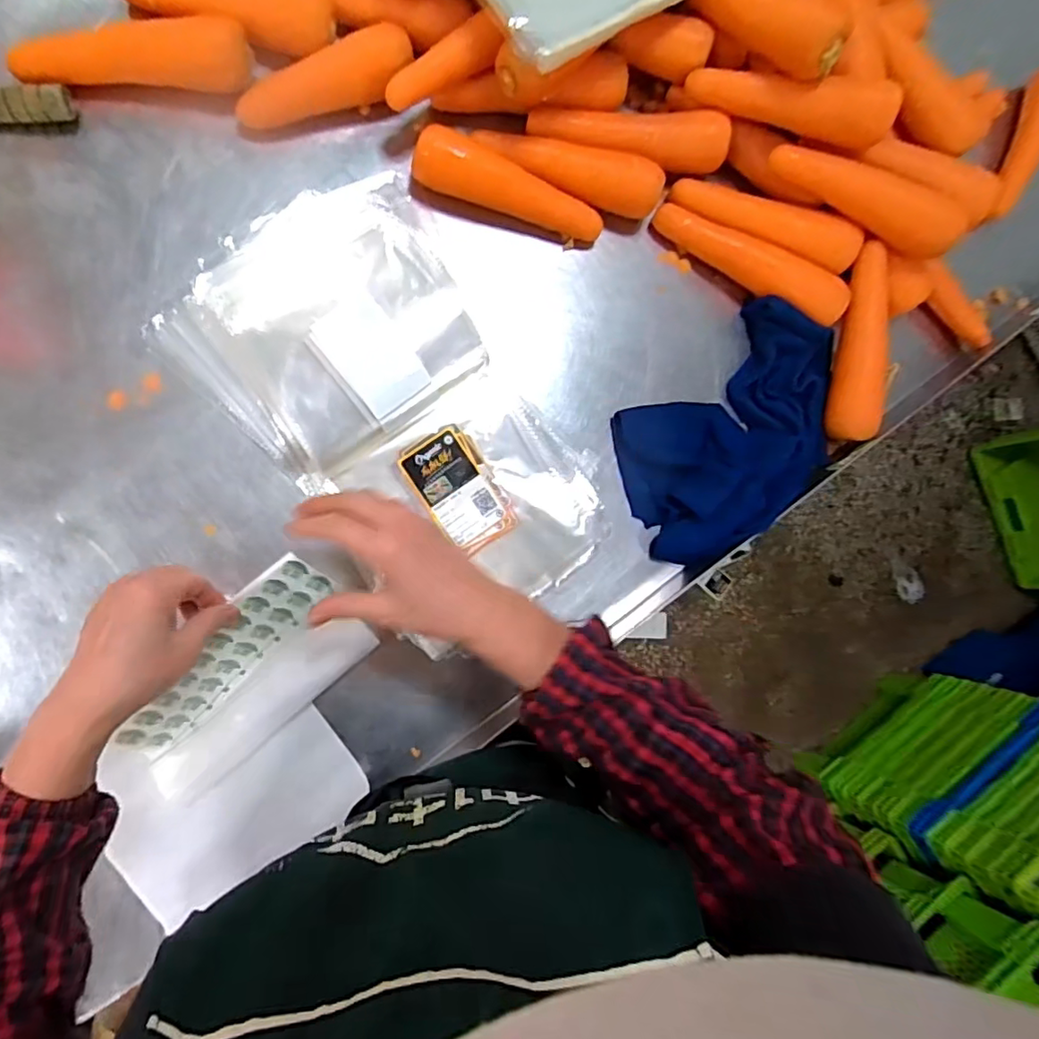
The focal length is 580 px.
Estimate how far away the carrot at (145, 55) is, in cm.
51.1
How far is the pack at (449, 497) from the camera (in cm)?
54.1
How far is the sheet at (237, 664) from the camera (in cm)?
48.6
